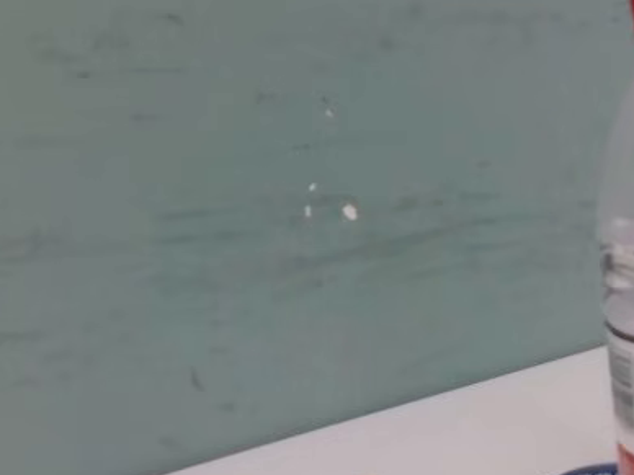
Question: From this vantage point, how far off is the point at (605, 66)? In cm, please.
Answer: 63.5 cm

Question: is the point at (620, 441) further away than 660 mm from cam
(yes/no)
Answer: no

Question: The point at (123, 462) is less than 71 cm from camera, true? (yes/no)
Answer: yes

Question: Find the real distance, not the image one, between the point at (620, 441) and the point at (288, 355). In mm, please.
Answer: 300 mm

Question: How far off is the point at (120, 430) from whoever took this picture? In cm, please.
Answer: 52.8 cm

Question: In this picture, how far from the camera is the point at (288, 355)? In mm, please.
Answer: 564 mm

